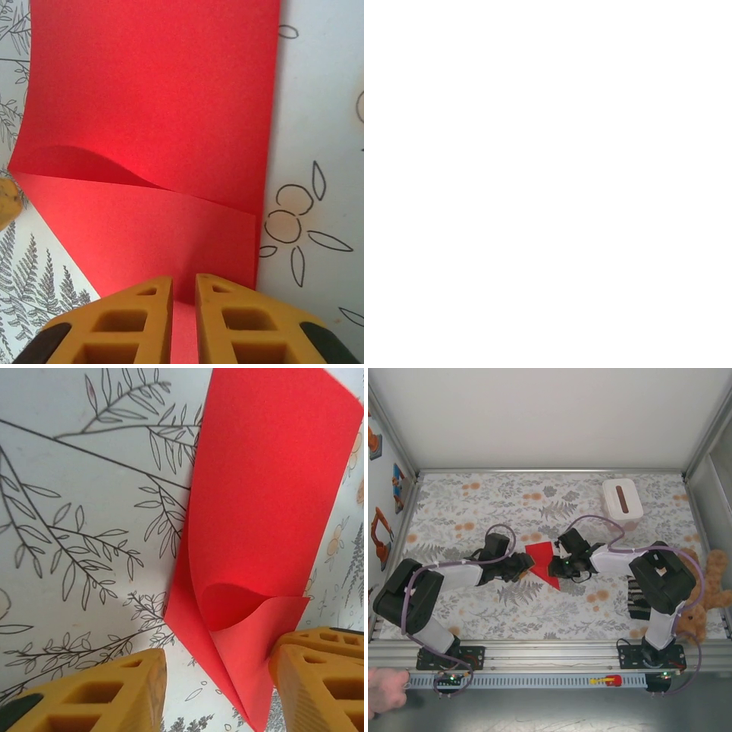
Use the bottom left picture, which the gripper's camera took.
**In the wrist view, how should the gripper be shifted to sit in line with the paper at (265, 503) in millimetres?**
Just 18mm right and 36mm up.

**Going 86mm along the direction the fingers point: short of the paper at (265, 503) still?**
nope

